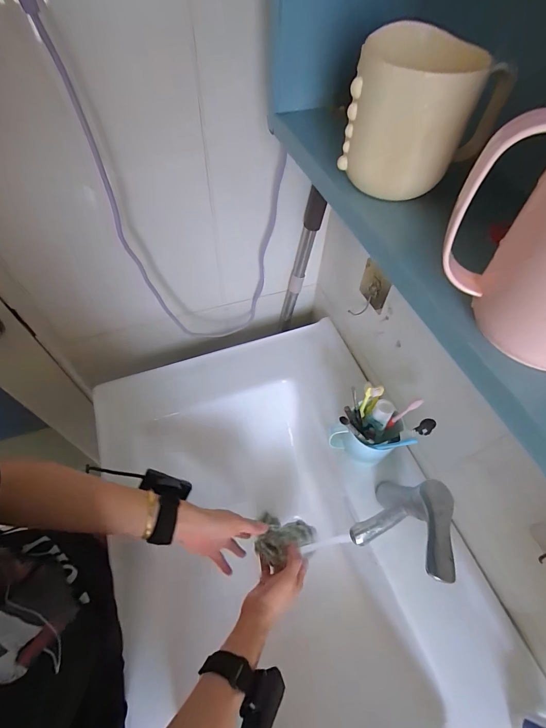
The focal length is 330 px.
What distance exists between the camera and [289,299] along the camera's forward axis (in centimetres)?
70.0

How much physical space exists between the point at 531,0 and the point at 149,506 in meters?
0.60

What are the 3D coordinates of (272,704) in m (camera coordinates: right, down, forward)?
(-0.001, 0.391, 0.384)

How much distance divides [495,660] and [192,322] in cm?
68.9

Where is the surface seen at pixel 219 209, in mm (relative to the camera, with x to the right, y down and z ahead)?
(-85, -245, 530)

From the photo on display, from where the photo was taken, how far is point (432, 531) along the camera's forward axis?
363mm

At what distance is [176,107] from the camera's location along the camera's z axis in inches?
15.43

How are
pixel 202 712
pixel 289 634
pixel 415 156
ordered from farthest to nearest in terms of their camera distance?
pixel 289 634 → pixel 202 712 → pixel 415 156

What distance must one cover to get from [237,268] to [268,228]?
0.313 ft

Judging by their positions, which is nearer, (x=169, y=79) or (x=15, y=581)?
(x=15, y=581)

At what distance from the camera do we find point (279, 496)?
26.04 inches

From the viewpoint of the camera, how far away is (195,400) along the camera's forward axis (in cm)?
61.9

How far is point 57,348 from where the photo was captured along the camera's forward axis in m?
0.62

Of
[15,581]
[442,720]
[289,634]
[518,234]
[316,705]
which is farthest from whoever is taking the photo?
[289,634]

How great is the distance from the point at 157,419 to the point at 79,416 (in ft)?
1.91

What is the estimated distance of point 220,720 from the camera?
341 millimetres

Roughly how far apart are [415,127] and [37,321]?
0.62m

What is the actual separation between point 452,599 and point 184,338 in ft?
2.04

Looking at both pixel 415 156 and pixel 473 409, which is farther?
pixel 473 409

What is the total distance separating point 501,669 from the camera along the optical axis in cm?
41.6

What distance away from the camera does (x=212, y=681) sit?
374 millimetres

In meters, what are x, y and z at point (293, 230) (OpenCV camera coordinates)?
(0.035, -0.227, 0.568)

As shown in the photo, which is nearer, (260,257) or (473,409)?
(473,409)
